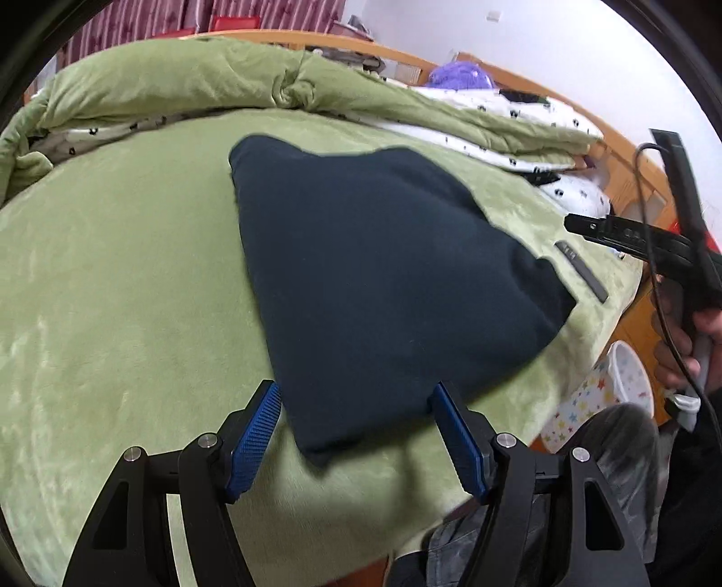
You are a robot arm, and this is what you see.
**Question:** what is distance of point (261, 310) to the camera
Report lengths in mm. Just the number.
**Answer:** 162

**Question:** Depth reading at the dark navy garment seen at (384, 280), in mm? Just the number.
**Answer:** 160

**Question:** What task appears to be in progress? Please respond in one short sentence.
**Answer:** A dark cloth item appears to be being folded or handled on a bed with grippers.

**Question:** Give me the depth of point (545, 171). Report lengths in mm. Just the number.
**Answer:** 620

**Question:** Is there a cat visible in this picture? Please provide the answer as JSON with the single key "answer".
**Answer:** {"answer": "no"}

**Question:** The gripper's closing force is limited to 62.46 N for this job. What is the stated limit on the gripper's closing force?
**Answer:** 62.46 N

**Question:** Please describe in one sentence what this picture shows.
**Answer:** A dark piece of fabric lies on a bed with a green cover, with two black gripper fingers with blue pads in the foreground and a hand holding a black device at the right.

